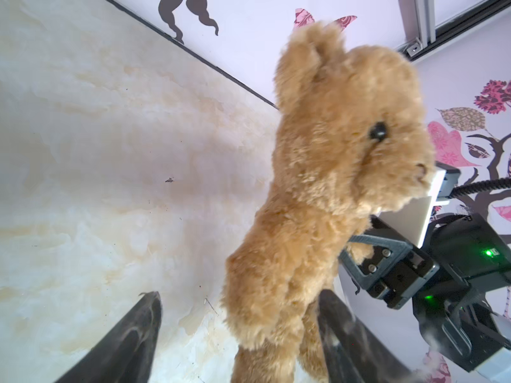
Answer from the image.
Q: State the distance between the gripper fingertips and the bear at pixel column 325, row 166. Measure in millimetres. Number only.
A: 102
